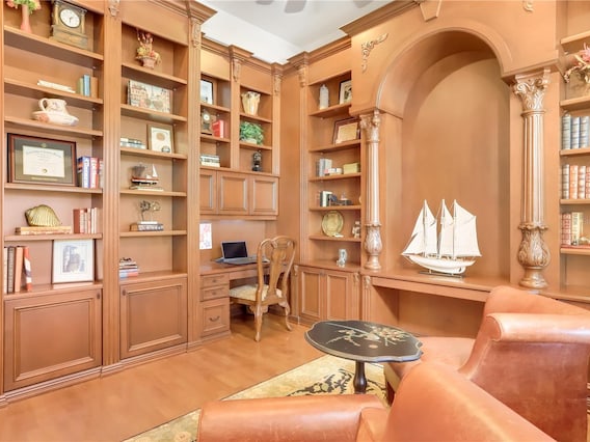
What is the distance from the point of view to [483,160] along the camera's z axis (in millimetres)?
3344

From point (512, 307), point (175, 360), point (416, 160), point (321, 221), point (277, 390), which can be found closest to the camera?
point (512, 307)

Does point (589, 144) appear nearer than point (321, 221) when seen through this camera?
Yes

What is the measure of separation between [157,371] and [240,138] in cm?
277

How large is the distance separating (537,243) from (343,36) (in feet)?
10.1

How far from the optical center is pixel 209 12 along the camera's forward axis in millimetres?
3464

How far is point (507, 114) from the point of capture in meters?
3.17

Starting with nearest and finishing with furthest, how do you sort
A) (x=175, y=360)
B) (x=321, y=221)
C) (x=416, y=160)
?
(x=175, y=360), (x=416, y=160), (x=321, y=221)

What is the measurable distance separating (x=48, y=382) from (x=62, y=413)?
0.42 metres

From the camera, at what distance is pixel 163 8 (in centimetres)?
325

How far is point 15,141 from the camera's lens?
104 inches

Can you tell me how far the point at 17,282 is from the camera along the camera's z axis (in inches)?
100

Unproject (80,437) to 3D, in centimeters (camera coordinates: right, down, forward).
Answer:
(-128, 129, 205)

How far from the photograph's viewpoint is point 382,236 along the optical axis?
3647 millimetres

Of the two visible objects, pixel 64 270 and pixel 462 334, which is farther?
pixel 462 334

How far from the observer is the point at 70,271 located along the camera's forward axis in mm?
2876

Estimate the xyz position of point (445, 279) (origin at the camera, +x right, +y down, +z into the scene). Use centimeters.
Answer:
(131, 51, 308)

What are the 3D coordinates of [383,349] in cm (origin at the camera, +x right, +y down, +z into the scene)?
(47, 68, 187)

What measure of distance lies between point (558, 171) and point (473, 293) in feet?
3.62

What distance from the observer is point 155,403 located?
2.44 m

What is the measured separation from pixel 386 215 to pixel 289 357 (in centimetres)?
171

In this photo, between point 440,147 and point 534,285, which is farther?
point 440,147

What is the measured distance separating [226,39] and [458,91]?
2.70 m
